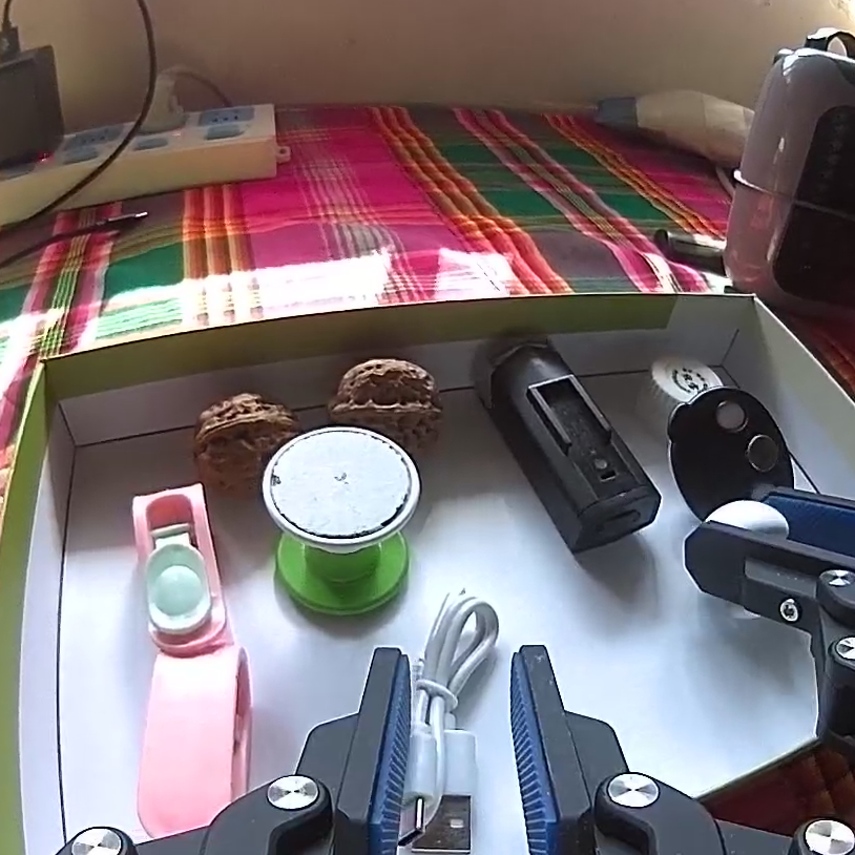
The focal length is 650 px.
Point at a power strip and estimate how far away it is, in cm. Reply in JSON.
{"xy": [73, 168], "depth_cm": 26.8}
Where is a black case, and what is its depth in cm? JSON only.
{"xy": [568, 449], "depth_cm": 16.8}
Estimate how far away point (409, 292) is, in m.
0.24
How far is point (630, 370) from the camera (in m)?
0.22
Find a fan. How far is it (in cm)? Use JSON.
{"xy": [841, 175], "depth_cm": 21.8}
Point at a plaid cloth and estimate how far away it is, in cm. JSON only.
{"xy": [352, 230], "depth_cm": 27.5}
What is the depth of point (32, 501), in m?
0.13
